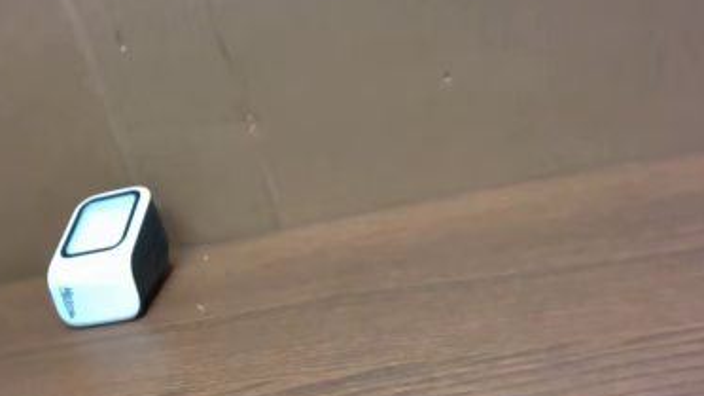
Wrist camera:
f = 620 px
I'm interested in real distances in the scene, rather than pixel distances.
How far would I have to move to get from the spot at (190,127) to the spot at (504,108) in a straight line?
Approx. 12.1 inches

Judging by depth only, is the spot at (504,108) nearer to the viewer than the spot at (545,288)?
No

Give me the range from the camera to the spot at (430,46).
Approx. 22.8 inches

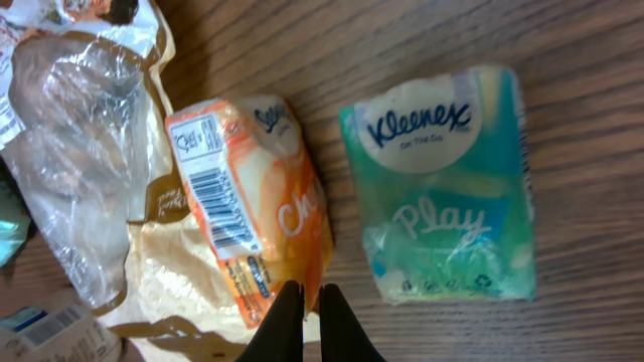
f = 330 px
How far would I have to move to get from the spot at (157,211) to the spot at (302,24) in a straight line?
Approx. 3.9 inches

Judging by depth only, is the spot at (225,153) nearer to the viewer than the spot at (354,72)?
Yes

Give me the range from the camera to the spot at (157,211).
Approx. 5.5 inches

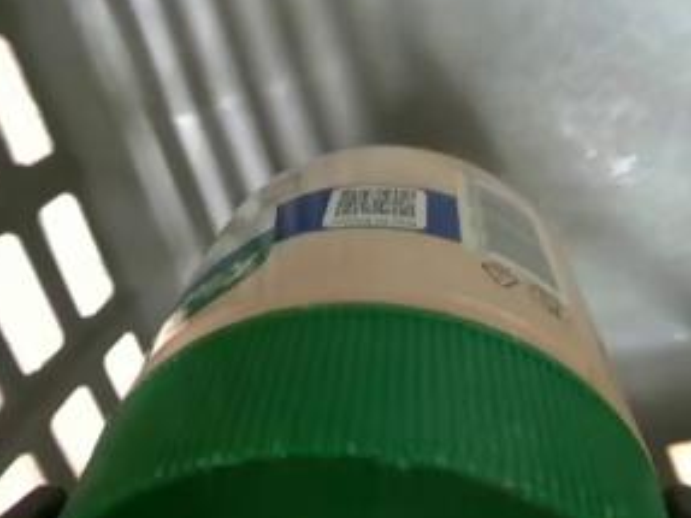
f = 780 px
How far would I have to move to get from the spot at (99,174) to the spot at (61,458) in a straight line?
Approx. 2.5 inches

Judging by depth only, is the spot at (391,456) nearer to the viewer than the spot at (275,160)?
Yes

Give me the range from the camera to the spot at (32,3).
Approx. 6.3 inches

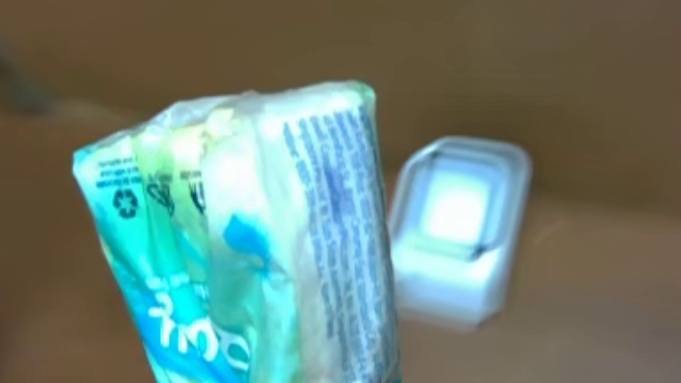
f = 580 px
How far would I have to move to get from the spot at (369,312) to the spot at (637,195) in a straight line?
Approx. 18.3 inches

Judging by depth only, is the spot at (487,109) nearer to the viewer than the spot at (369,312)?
No

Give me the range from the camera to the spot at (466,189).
Approx. 18.1 inches

